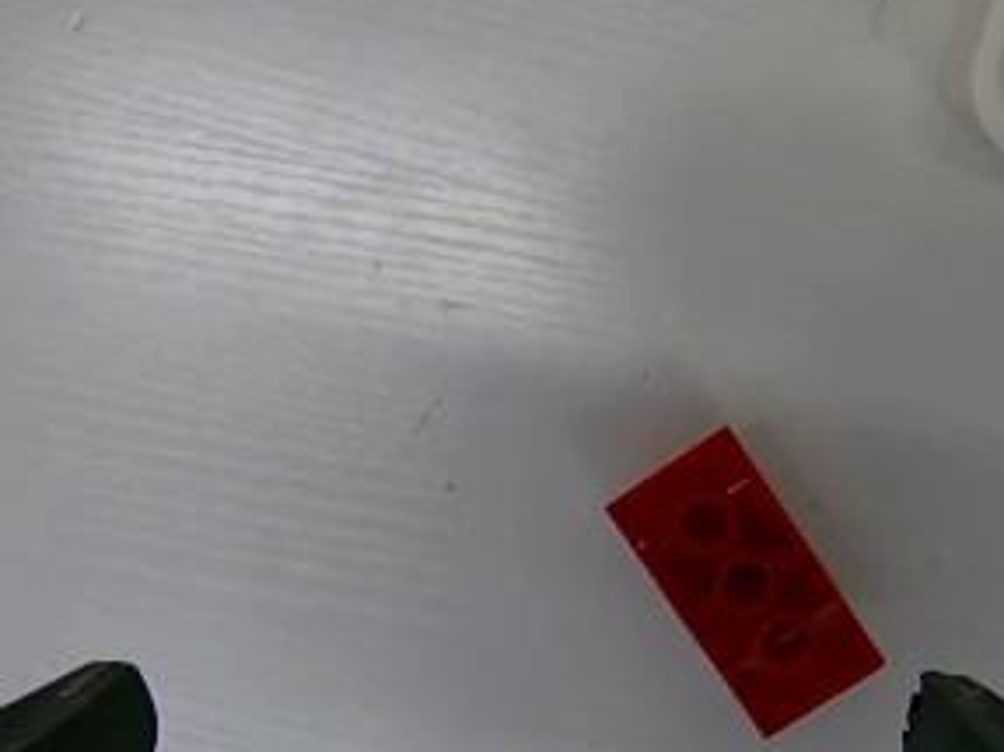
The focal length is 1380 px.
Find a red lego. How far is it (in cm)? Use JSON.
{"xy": [711, 533], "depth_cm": 29.6}
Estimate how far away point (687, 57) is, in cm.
29.4
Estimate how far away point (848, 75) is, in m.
0.29
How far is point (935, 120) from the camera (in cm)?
29.4
